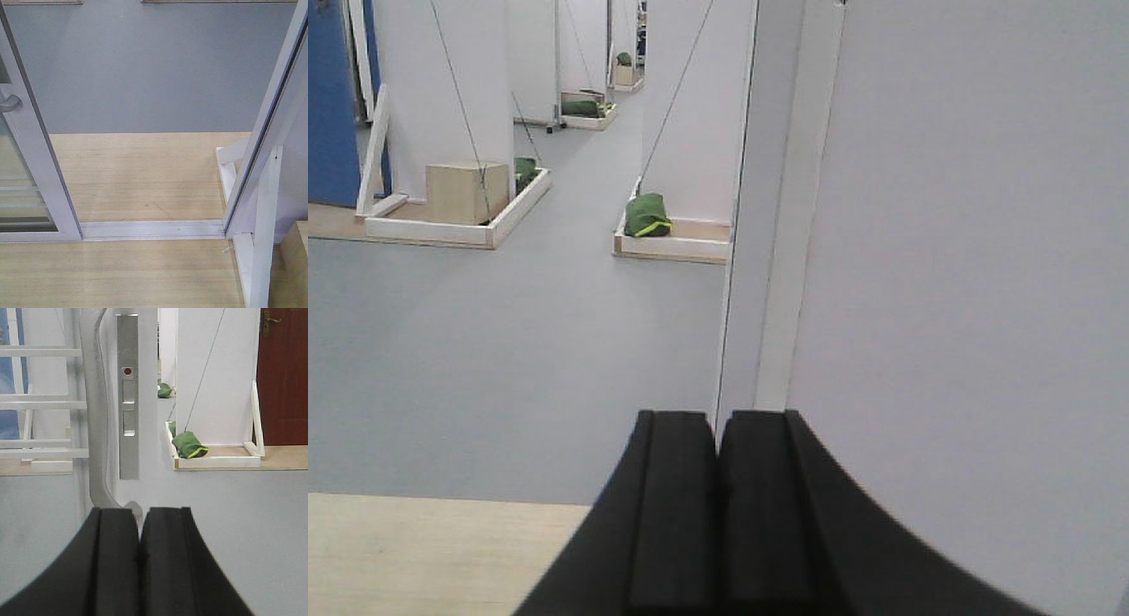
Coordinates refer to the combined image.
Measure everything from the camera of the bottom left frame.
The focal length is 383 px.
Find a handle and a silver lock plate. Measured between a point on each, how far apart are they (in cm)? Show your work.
Handle: pixel (97, 383), depth ≈ 46.3 cm
Silver lock plate: pixel (128, 394), depth ≈ 48.4 cm
Difference across the image ≈ 3.8 cm
Depth difference = 48.4 - 46.3 = 2.1 cm
Straight-line distance = sqrt(difference across the image^2 + depth difference^2) = sqrt(3.8^2 + 2.1^2) = 4.3 cm
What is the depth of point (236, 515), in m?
2.10
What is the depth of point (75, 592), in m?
0.08
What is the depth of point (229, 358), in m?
3.04
